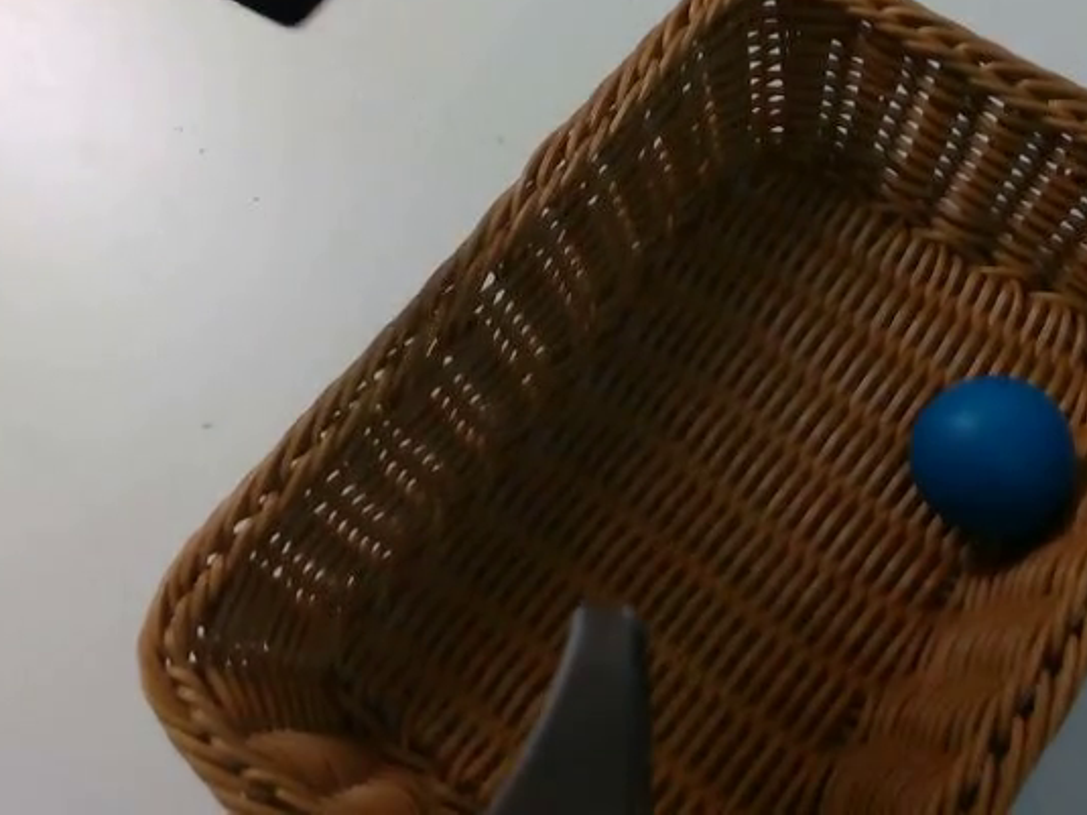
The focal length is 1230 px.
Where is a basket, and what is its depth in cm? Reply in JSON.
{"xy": [498, 452], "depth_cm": 38.8}
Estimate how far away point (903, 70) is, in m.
0.39
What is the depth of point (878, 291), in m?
0.40
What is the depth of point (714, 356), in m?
0.40
